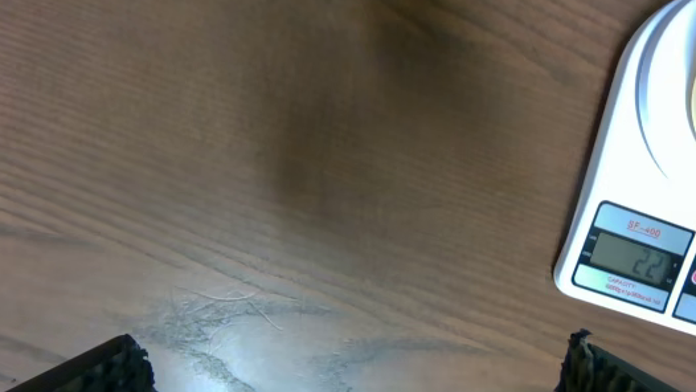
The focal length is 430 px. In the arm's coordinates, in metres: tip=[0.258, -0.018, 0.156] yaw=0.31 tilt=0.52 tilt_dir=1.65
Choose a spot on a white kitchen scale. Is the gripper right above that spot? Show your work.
White kitchen scale: at (670, 250)
Spot straight below the gripper: (320, 284)
Gap right in the picture ≈ 0.216 m
Gap up in the picture ≈ 0.022 m
Picture right, in the arm's axes = (cos(yaw), sin(yaw)) = (cos(0.31), sin(0.31)) = (0.952, 0.305)
Picture up, in the arm's axes = (-sin(yaw), cos(yaw)) = (-0.305, 0.952)
Move = gap right × picture right + gap up × picture up = 0.216 × (0.952, 0.305) + 0.022 × (-0.305, 0.952) = (0.199, 0.087) m
New position = tip + move = (0.258, -0.018) + (0.199, 0.087) = (0.457, 0.069) m
Distance to move = √(0.199² + 0.087²) = 0.217 m
Lined up (within 0.02 m)? 0.217 ≥ 0.02, so no
